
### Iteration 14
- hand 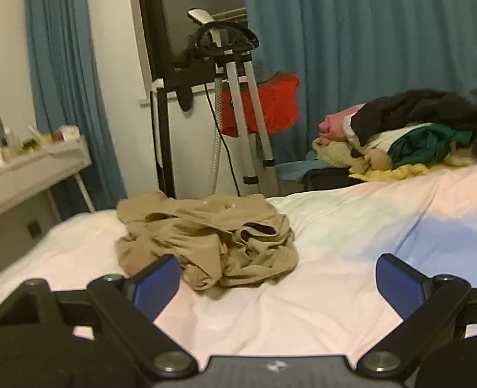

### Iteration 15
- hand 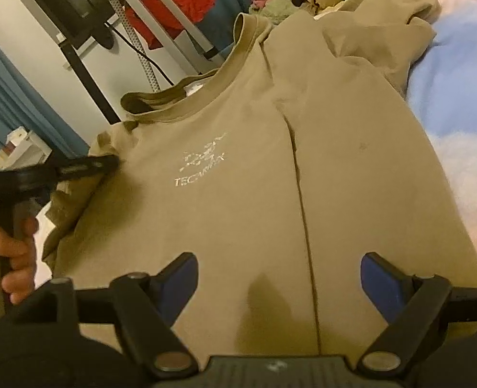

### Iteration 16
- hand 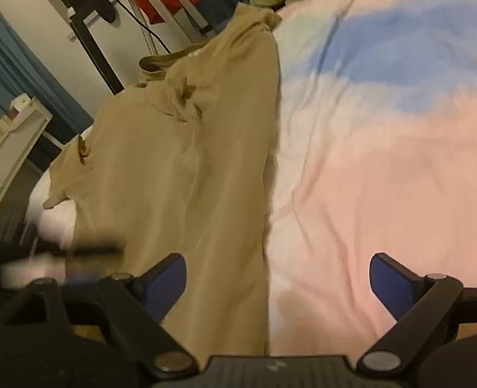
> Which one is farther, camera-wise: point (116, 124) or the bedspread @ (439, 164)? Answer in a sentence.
Point (116, 124) is further.
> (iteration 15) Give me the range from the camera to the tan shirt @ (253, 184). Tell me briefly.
Close to 0.27 metres.
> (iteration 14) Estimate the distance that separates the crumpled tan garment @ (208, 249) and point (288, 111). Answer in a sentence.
That's roughly 0.94 metres.
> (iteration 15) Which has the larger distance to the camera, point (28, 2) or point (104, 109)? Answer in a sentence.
It's point (28, 2).
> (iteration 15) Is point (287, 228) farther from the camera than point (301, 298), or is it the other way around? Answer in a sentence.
It's point (287, 228).
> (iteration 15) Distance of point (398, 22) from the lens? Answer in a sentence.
The depth is 0.24 metres.
